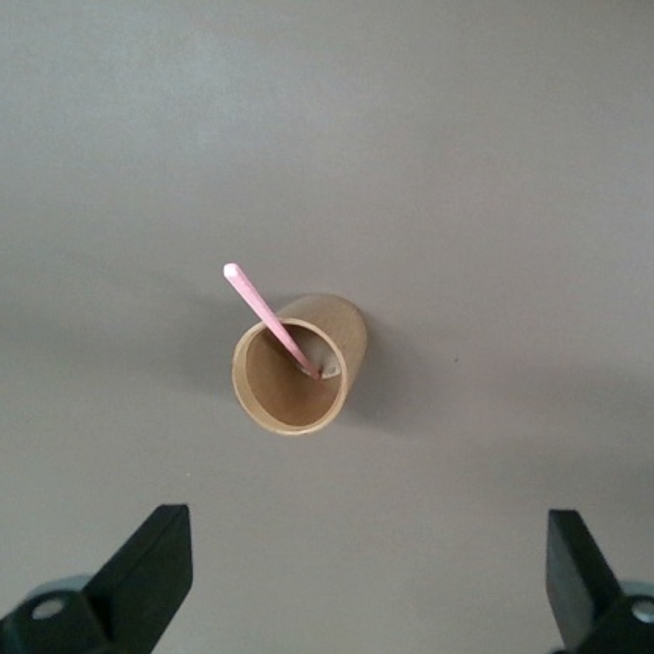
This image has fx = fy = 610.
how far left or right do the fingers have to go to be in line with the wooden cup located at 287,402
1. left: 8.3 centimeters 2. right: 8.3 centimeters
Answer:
1
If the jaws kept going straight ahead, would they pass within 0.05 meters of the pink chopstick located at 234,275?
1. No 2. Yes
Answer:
1
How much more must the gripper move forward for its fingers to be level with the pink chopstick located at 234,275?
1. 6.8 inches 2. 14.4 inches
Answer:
1
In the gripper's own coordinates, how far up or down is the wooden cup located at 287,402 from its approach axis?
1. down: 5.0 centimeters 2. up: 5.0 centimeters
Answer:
1
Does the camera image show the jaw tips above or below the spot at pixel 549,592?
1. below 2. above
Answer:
2
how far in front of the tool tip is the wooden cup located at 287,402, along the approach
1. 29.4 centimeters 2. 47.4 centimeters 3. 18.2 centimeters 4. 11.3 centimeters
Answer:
1
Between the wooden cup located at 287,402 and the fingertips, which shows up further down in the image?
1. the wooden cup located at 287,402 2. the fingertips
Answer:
2
